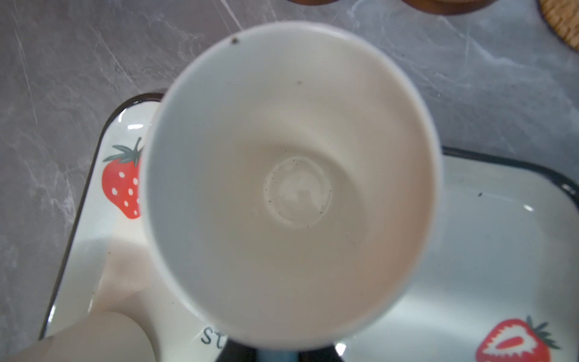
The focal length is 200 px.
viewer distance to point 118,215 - 17.6 cm
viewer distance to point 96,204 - 17.0 cm
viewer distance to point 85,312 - 16.8 cm
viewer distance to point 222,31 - 18.9 cm
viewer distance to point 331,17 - 17.6 cm
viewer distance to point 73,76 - 20.7 cm
